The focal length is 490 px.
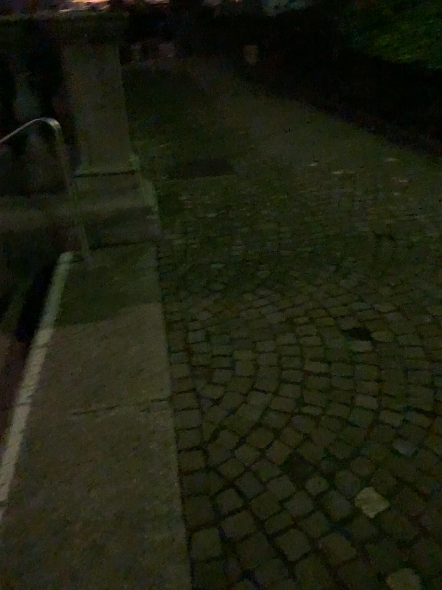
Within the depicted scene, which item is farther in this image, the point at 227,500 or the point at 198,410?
the point at 198,410

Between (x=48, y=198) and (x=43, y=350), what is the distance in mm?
1371

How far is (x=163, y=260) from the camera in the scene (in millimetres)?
3197

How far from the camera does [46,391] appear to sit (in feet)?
7.02

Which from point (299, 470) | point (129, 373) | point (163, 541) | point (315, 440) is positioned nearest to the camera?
point (163, 541)

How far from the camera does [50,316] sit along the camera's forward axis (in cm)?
270

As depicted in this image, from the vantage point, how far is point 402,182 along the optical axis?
427cm

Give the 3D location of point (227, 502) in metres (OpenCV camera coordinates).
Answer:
(0.03, 0.69, 1.58)

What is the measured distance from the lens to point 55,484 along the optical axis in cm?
168

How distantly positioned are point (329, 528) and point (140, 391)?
0.94m

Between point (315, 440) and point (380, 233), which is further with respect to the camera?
point (380, 233)

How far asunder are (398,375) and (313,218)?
1.87 m

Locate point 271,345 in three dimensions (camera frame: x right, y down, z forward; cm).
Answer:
(25, 28, 235)

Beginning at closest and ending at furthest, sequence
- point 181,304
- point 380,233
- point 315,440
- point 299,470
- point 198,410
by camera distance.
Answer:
point 299,470 < point 315,440 < point 198,410 < point 181,304 < point 380,233

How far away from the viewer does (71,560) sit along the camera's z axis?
1436 millimetres

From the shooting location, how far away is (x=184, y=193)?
14.3ft

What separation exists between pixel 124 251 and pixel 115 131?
2.65ft

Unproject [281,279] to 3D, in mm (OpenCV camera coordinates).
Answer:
(365, -58, 2922)

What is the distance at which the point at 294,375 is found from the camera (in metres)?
2.14

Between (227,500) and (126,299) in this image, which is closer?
(227,500)

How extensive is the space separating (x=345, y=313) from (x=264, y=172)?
2.47 m

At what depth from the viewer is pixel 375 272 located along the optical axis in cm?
289

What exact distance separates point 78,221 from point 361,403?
7.60 feet
